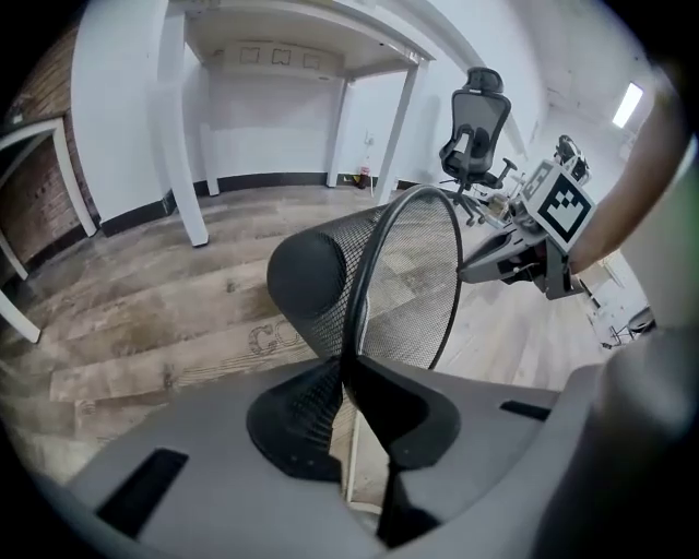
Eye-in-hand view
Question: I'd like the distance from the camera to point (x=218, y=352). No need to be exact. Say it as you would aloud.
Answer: Two hundred sixty-eight millimetres

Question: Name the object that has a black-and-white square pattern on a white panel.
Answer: A gripper with a marker

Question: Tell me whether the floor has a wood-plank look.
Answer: Yes, the floor has a wood-plank look.

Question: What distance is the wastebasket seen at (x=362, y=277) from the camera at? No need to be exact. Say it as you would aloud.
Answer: Ninety-seven millimetres

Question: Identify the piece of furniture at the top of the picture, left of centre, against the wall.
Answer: It is a white desk or table.

